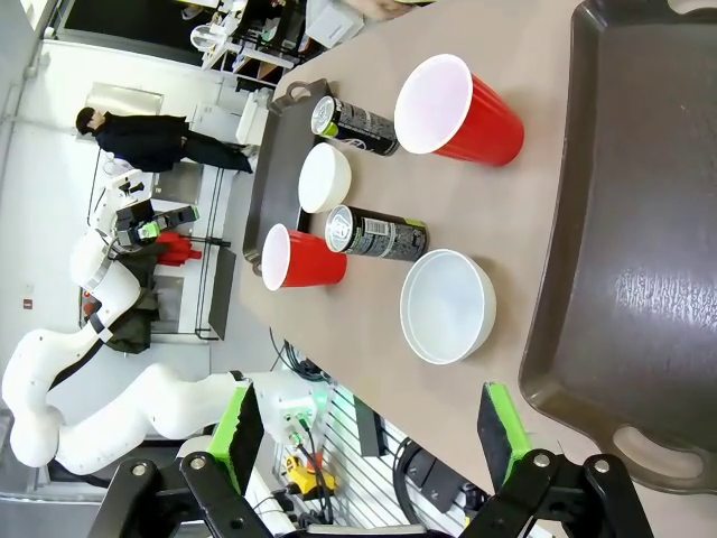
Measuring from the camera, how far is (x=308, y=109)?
77.6cm

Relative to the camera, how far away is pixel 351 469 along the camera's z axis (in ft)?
2.642

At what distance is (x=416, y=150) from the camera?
1.143 feet

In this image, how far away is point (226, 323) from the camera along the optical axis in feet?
12.627

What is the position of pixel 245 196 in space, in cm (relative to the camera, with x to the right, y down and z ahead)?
(-108.1, -76.9, 373.3)

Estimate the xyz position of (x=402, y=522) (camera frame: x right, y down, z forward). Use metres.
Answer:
(0.081, 0.456, 0.660)

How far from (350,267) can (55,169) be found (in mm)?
3913

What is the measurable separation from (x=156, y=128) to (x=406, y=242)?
288.8cm

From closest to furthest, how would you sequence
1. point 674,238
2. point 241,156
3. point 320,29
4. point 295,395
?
point 674,238 < point 295,395 < point 320,29 < point 241,156

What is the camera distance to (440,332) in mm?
443

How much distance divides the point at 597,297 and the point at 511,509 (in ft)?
0.923

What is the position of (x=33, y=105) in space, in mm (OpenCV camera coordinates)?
(-3166, -1663, 2767)

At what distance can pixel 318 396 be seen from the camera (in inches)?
35.75

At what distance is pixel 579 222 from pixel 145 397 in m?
0.828

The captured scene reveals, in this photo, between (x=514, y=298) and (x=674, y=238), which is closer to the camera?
(x=674, y=238)

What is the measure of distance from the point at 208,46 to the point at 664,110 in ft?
10.190

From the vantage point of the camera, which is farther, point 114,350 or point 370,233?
point 114,350

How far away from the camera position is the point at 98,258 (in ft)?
2.247

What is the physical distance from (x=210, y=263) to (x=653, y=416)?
13.589ft

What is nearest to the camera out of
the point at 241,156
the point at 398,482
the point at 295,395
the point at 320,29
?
the point at 398,482

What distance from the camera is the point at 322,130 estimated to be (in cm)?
48.5

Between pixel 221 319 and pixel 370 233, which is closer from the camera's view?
pixel 370 233

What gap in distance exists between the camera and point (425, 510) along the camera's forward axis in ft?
2.037
